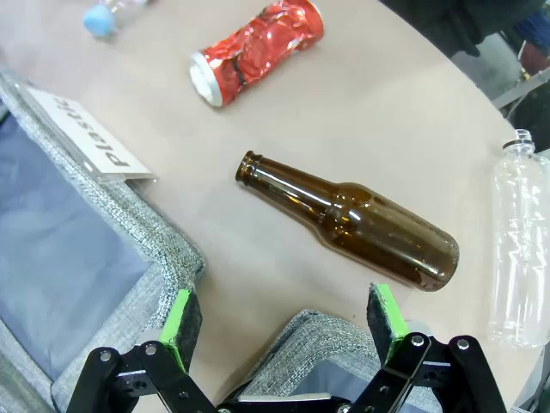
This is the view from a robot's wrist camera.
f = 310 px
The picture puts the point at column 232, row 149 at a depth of 0.261 m.
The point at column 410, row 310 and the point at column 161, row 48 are 0.349 m apart.
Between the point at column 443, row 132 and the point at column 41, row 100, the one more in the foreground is the point at column 41, row 100.
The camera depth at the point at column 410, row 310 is 0.265 m.
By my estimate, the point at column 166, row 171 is 0.250 m from the camera.
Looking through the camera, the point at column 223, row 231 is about 0.251 m away.
